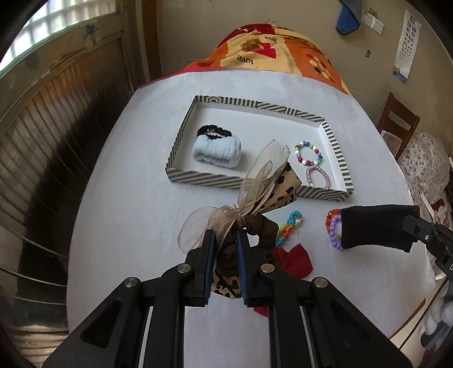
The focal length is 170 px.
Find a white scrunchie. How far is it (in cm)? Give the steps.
Pixel: (222, 152)
Edge pixels: (192, 149), (240, 152)
Size in pixels = √((240 - 192)² + (152 - 149)²) = 48 px
True size ≈ 7.9 cm
Distance from the camera = focal length · true size / size in pixels = 170 · 7.9 / 48 = 28.0 cm
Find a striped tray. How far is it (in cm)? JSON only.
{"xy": [177, 175], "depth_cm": 26.2}
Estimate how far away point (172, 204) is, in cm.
25.9
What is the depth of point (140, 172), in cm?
28.4
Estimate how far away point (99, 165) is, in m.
0.283
